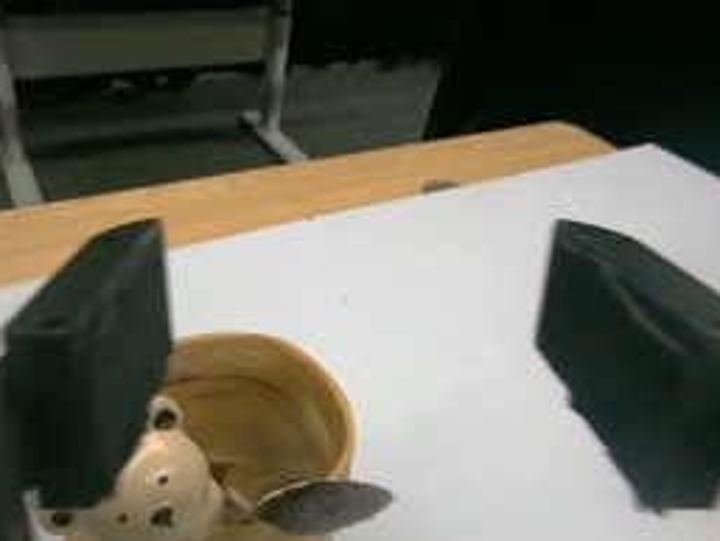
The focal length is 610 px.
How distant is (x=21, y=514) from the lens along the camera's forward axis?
0.051 metres

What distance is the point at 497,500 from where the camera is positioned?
0.253m

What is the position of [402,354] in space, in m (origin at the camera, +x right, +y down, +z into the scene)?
(0.021, 0.043, 0.313)

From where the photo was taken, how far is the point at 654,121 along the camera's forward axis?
109.8 centimetres

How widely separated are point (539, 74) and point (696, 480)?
1.367 meters

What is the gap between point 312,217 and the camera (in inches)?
15.71

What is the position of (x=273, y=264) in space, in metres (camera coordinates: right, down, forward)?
(-0.051, -0.003, 0.351)

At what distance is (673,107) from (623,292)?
1.125m

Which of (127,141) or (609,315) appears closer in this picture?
(609,315)

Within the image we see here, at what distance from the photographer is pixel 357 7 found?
234.0 centimetres

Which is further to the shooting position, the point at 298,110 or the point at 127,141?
the point at 298,110

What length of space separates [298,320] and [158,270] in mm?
225

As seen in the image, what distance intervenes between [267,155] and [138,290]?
5.981 ft

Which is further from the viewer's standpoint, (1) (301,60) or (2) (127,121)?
(1) (301,60)

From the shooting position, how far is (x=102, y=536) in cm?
11.8

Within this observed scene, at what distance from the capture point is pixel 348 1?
2.304 metres

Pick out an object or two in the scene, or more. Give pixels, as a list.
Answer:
- spoon (315,505)

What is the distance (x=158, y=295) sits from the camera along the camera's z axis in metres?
0.093
